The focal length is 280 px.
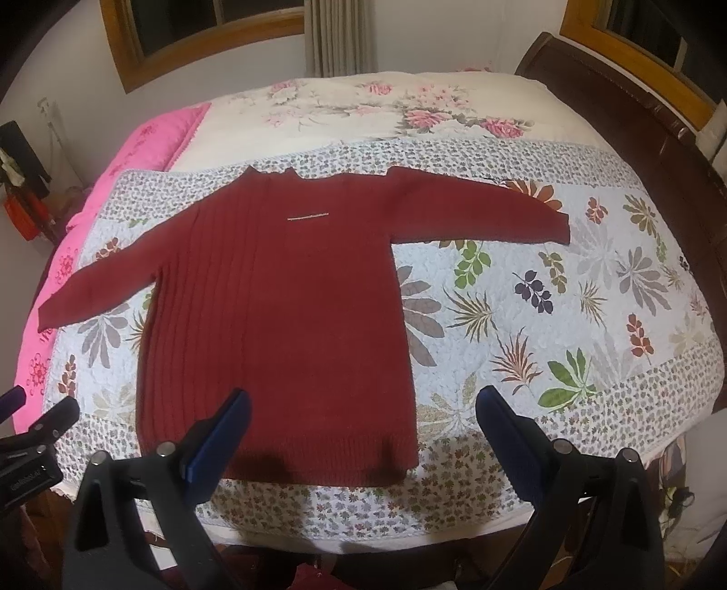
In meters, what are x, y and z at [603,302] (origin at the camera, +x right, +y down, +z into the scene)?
(0.504, -0.015, 0.425)

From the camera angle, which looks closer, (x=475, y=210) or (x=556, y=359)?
(x=556, y=359)

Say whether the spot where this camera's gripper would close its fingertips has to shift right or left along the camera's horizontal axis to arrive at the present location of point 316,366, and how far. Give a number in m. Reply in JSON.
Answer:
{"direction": "left", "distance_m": 0.070}

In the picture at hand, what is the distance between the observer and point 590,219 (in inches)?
18.66

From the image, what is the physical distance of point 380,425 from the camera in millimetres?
359

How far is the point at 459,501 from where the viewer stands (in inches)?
12.31

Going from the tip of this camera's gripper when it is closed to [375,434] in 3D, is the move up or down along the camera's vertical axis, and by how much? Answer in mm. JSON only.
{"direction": "down", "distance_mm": 134}

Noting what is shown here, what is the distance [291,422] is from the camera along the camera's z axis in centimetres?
36.2

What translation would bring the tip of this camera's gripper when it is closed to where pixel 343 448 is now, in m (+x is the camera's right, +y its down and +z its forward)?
(-0.029, 0.154, 0.218)

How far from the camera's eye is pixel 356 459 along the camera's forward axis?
0.341m

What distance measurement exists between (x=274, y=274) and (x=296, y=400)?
21.9cm

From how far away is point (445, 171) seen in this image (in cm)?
52.4

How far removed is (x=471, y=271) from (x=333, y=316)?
251 millimetres

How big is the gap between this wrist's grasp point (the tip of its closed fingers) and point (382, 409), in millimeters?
262

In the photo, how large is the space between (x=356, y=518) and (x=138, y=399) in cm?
40.5

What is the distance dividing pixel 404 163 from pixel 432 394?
0.473m

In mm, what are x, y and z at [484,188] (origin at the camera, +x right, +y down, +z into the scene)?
(249, -251, 500)

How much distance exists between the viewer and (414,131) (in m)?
0.629

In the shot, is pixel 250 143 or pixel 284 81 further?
pixel 284 81

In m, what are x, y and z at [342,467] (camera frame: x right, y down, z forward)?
(-0.028, 0.216, 0.336)

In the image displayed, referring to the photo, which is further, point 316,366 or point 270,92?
point 270,92

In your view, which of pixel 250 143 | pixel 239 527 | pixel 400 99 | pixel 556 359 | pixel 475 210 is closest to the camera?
pixel 239 527

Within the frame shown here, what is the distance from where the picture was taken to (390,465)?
0.335 metres

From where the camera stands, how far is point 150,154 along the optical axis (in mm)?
599

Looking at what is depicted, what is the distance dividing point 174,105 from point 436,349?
2.108 m

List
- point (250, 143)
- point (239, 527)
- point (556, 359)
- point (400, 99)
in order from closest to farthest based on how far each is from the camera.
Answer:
point (239, 527) → point (556, 359) → point (250, 143) → point (400, 99)

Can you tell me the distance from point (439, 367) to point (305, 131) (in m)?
0.701
